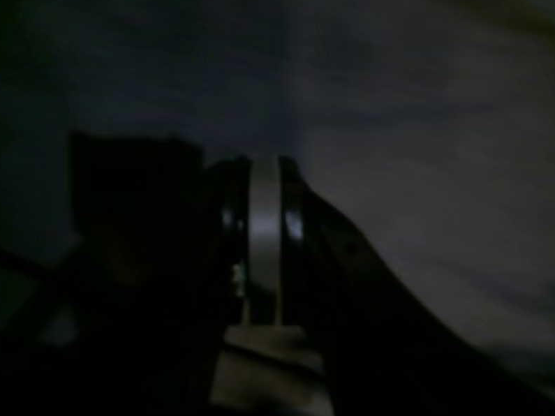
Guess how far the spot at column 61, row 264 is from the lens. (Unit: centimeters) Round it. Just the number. 12
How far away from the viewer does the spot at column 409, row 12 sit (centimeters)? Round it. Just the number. 12
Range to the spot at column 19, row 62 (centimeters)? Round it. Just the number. 11
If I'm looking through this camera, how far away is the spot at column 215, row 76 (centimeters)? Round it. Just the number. 12
